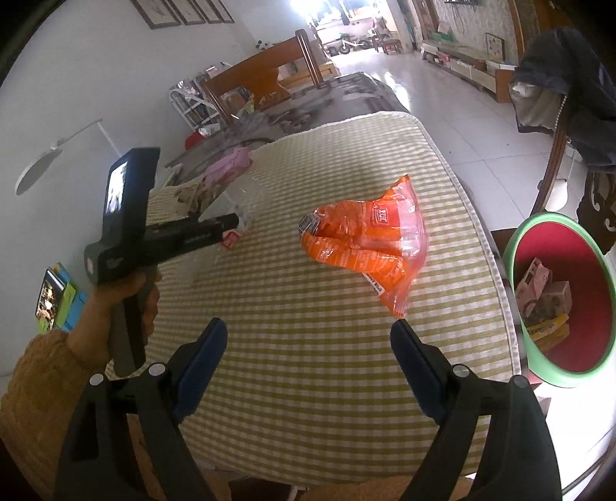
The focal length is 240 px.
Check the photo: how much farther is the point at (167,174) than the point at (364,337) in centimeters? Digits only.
41.9
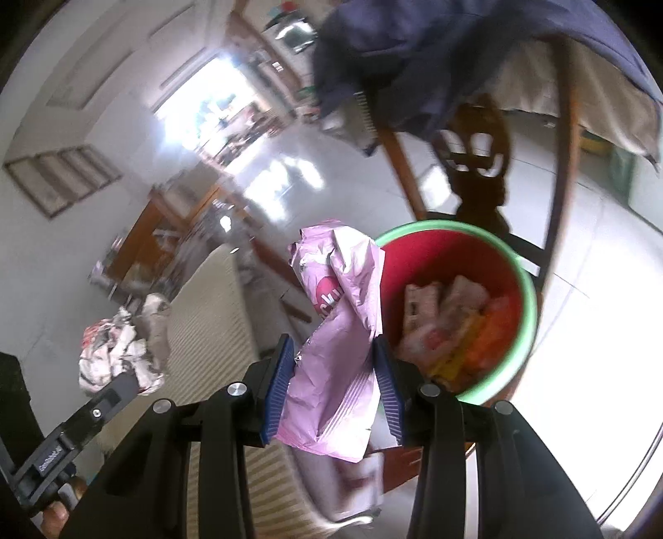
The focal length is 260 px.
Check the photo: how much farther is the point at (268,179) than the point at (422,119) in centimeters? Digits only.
257.7
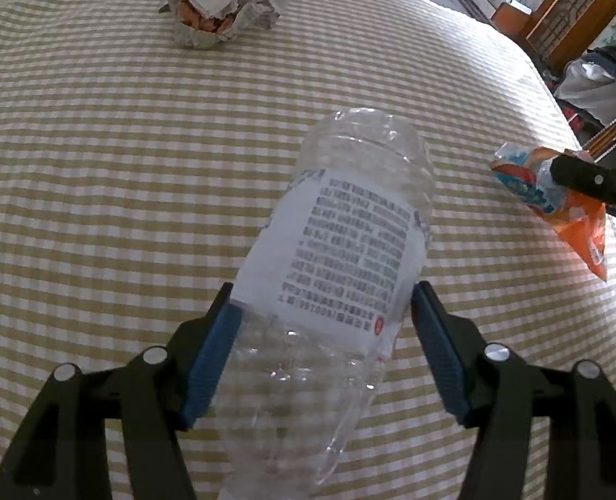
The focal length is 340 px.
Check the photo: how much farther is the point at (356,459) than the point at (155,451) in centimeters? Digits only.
7.6
